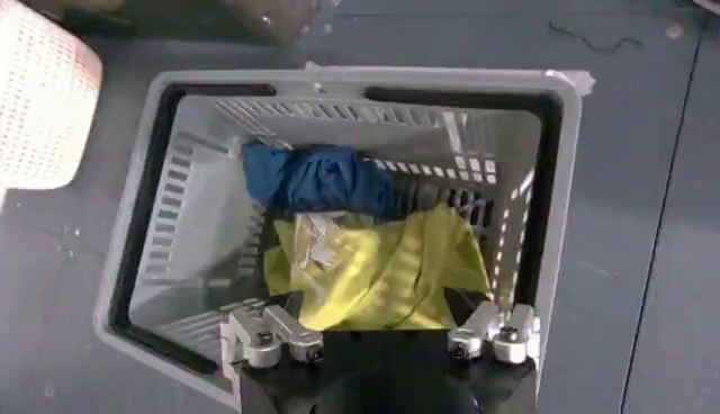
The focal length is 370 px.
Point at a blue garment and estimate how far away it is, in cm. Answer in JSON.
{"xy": [320, 180], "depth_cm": 47.4}
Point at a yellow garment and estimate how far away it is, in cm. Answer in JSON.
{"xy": [383, 270], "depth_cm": 44.4}
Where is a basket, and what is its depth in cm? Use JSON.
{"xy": [339, 82], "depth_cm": 32.6}
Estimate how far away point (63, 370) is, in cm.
78.0
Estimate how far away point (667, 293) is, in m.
0.402
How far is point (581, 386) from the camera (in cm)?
42.0
